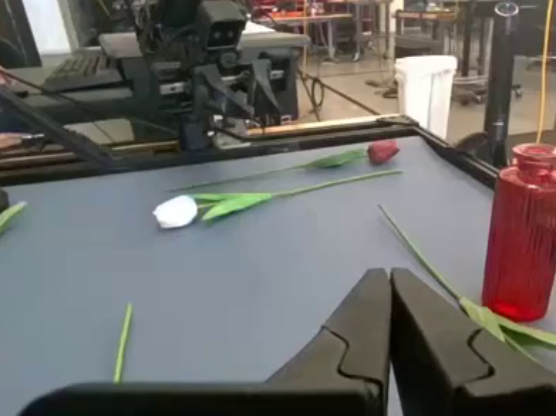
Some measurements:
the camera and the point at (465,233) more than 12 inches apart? yes
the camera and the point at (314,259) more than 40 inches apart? no
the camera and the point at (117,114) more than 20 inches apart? yes
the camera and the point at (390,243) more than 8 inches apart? yes
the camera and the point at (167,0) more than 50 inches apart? no
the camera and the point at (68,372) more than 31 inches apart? no
